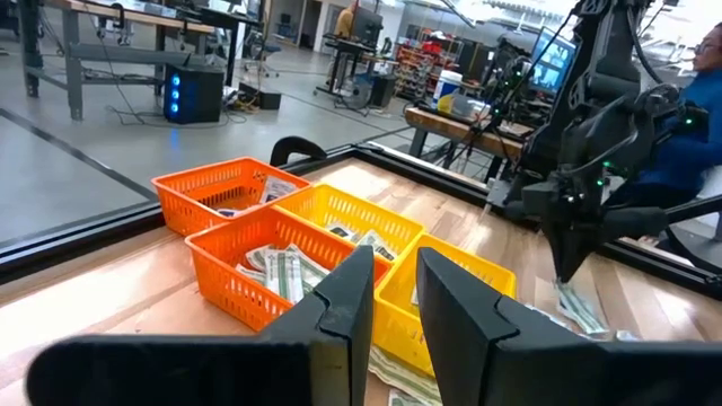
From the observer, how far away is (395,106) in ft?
13.344

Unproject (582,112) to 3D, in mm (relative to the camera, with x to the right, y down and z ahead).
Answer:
(281, -120, 466)

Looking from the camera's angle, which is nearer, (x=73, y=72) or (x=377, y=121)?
(x=73, y=72)

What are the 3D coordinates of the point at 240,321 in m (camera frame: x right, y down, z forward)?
(-0.106, 0.100, 0.312)

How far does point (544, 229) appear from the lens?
47.2 centimetres

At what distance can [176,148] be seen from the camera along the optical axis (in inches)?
92.83

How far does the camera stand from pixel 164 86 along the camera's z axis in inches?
111.59

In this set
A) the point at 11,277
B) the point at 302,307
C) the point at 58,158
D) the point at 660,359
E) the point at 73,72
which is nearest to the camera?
the point at 660,359

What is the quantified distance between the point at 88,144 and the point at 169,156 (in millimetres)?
453

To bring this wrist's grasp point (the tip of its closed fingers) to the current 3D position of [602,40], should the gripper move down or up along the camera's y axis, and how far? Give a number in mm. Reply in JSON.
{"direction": "up", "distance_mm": 243}

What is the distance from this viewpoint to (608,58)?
18.65 inches

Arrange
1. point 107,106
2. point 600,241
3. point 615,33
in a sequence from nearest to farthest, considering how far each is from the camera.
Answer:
point 600,241
point 615,33
point 107,106

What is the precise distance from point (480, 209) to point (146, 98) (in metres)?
3.386

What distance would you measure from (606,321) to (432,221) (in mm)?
262

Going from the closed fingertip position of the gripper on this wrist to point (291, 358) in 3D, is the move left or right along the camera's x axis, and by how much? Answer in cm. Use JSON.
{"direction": "left", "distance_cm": 1.7}

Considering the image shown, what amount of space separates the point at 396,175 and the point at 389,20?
12.679 feet

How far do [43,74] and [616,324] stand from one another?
11.735 feet

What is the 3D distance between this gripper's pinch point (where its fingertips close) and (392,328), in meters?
0.210

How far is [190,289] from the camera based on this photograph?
13.14 inches

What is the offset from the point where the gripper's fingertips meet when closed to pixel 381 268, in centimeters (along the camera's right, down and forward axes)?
(0.7, 4.3, 24.5)

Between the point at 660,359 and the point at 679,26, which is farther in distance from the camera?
the point at 679,26

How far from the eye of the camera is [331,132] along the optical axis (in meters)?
3.242

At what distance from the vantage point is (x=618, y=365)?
0.034 meters

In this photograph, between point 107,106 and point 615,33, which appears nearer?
point 615,33

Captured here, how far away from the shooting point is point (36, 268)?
308mm

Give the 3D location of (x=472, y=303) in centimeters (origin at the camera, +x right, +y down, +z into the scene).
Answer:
(2.1, 1.9, 7.0)

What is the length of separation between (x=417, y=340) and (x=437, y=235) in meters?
0.269
